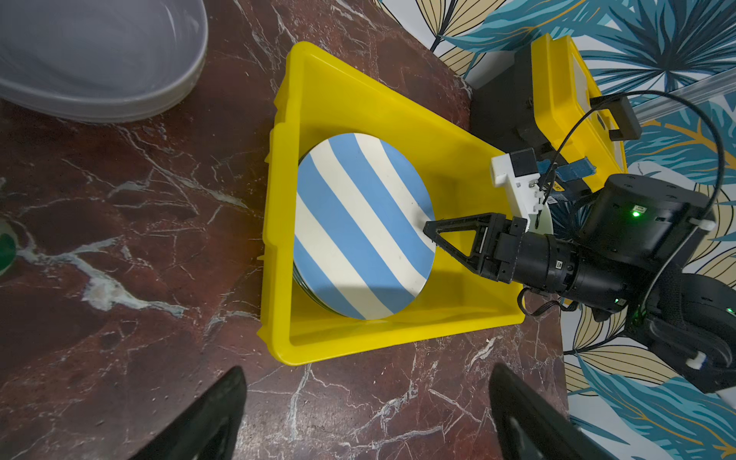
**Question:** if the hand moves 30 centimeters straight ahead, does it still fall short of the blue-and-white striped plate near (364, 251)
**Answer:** No.

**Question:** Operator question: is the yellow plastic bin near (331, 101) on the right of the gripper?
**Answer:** No.

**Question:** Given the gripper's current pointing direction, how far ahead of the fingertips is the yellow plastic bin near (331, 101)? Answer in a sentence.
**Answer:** The yellow plastic bin near (331, 101) is 23.9 centimeters ahead.

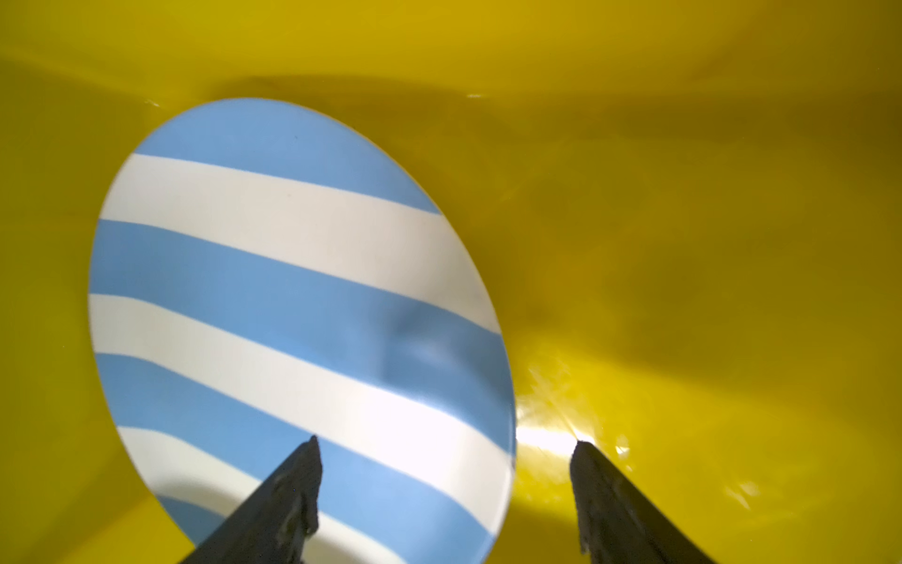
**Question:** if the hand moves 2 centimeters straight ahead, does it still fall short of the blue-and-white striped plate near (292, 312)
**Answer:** Yes.

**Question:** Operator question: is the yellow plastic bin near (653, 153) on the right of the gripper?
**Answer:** Yes.

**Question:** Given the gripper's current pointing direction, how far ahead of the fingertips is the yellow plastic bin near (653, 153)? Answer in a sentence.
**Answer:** The yellow plastic bin near (653, 153) is 4.9 centimeters ahead.

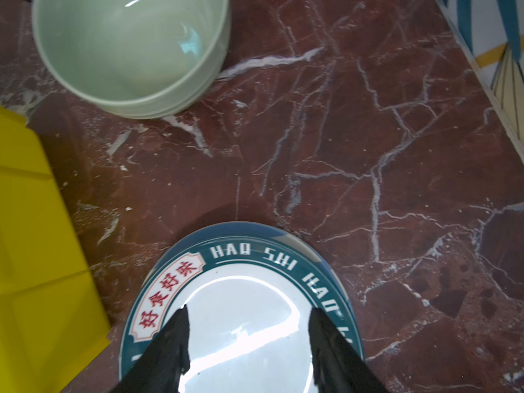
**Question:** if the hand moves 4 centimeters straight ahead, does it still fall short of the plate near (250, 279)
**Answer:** Yes.

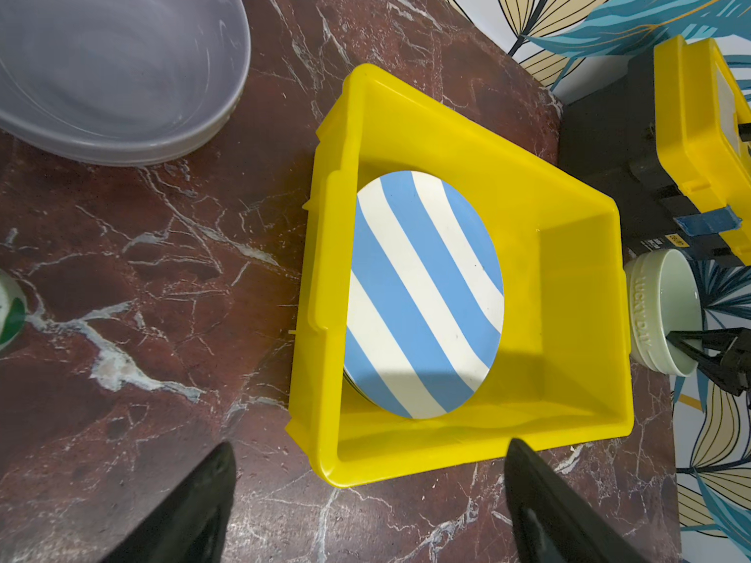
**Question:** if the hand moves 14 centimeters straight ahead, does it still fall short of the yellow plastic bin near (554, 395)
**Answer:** Yes.

